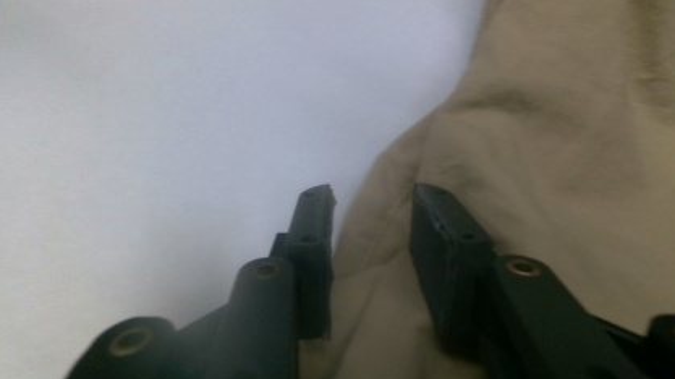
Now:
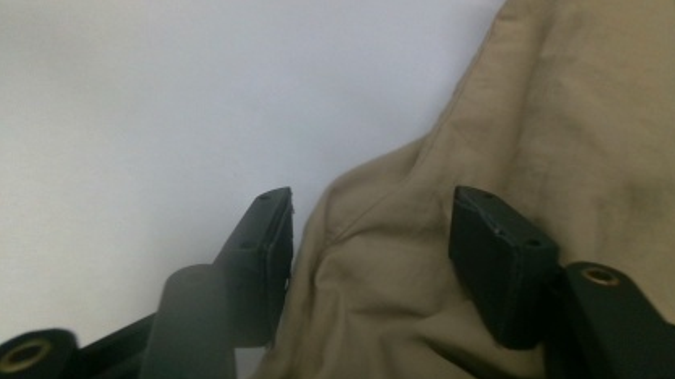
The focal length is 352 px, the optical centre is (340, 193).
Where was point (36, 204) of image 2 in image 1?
[17, 153]
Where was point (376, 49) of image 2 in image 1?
[311, 14]
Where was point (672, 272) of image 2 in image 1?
[542, 189]
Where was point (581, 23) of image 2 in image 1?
out of view
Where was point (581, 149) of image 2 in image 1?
[478, 90]
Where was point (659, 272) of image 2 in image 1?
[531, 190]
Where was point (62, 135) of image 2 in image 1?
[37, 99]
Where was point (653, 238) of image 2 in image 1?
[531, 163]
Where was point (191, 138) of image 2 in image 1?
[144, 97]
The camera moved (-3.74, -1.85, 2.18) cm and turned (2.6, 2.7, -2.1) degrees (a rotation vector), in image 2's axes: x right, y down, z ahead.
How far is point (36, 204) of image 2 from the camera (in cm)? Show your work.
In image 1: (17, 153)
Lens distortion: small
Without the rotation = (17, 153) rotated by (-2.6, -2.7, 2.1) degrees = (-12, 155)
Parallax in y = 155 - 204 = -49 px
Pixels from centre = 155 - 193 = -38 px
Depth = (focal length * move down - pixels from centre * move ahead) / parallax = (352 * (-1.85) - (-38) * 2.18) / (-49) = (-651.2 - (-82.84)) / (-49) = -568.36 / (-49) = 11.6 cm
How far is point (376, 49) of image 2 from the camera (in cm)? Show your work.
In image 1: (311, 14)
Lens distortion: small
Without the rotation = (311, 14) rotated by (-2.6, -2.7, 2.1) degrees = (301, 32)
Parallax in x = 301 - 376 = -75 px
Pixels from centre = 301 - 340 = -39 px
Depth = (focal length * move right - pixels from centre * move ahead) / parallax = (352 * (-3.74) - (-39) * 2.18) / (-75) = (-1316.48 - (-85.02)) / (-75) = -1231.46 / (-75) = 16.4 cm
